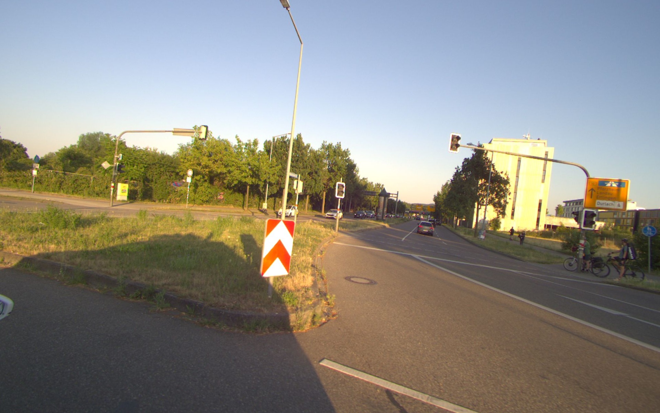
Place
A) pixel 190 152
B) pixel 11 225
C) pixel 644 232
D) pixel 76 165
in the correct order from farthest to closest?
1. pixel 76 165
2. pixel 190 152
3. pixel 644 232
4. pixel 11 225

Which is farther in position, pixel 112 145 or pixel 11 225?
pixel 112 145

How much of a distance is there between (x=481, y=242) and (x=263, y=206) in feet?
105

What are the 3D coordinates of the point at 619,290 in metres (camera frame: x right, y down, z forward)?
(10.66, 2.64, 12.54)

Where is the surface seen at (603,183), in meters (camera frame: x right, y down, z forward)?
(13.37, -1.54, 16.71)

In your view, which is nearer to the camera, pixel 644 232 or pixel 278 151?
pixel 644 232

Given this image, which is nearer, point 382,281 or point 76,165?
point 382,281

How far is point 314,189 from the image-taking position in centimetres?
5746

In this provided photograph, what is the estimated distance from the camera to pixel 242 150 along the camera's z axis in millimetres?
38209

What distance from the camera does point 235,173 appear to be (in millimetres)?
37651

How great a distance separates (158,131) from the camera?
23.6 m

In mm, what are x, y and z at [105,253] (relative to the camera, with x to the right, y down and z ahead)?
(-4157, 666, 6227)

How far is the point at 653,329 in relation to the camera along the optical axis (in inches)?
272

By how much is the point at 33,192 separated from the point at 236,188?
73.7 ft

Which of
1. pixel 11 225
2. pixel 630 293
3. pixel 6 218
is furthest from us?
pixel 630 293

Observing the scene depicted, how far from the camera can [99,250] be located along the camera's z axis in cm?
653

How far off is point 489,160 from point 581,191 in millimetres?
23396

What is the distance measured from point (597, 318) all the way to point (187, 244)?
9140mm

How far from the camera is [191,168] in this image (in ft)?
118

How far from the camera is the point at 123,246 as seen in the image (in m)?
6.76

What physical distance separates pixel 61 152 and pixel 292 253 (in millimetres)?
89414

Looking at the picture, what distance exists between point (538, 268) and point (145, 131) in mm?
26093

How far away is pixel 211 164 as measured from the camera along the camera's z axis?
36.9m
